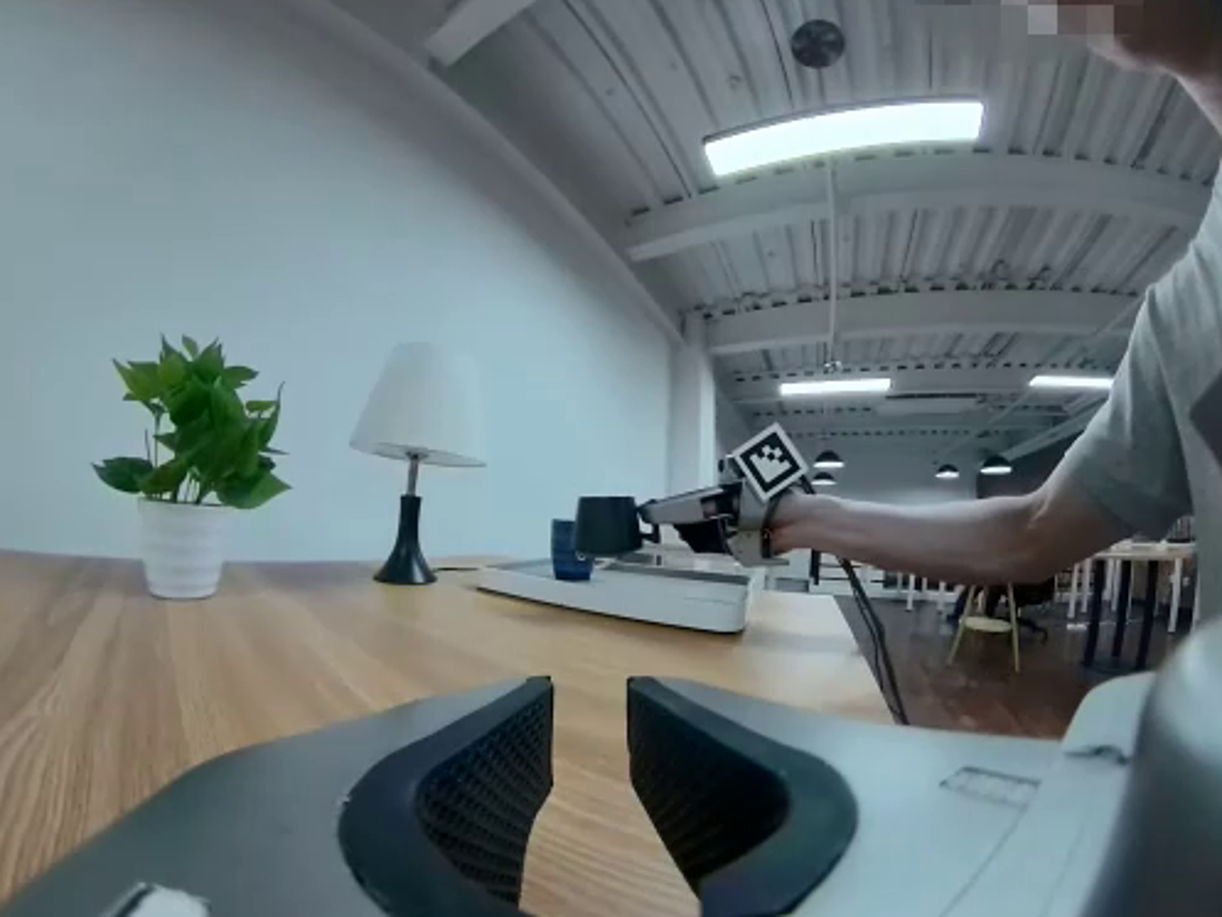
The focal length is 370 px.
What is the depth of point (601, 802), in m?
0.122
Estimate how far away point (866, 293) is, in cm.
204.4
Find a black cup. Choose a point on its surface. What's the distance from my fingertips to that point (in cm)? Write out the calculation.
Where the fingertips would meet: pixel (594, 650), depth ≈ 11.0 cm
Black cup: pixel (606, 519), depth ≈ 38.9 cm
Forward = object depth − fingertip depth = 38.9 − 11.0 = 27.9 cm
Right of the fingertips ≈ 3.1 cm
Down from the fingertips ≈ -1.1 cm
Total distance = √(forward² + right² + down²) = √(27.9² + 3.1² + (-1.1)²) = 28.1 cm
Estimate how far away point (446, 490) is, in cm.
113.2
